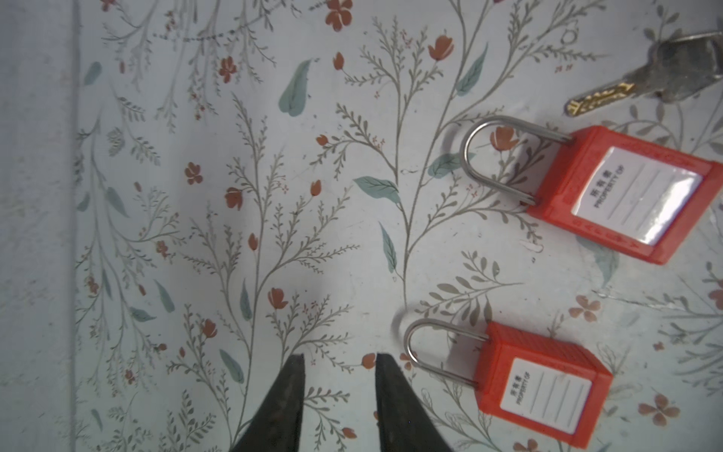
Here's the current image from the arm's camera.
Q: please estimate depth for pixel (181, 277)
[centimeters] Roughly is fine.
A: approx. 21 cm
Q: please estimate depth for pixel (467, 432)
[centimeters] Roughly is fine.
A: approx. 15 cm
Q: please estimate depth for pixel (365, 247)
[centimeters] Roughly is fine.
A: approx. 16 cm
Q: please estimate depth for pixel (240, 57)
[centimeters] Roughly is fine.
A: approx. 17 cm
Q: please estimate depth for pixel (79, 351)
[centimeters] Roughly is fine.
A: approx. 28 cm
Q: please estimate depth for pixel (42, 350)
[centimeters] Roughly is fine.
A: approx. 29 cm
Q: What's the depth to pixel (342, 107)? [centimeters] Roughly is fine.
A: approx. 15 cm
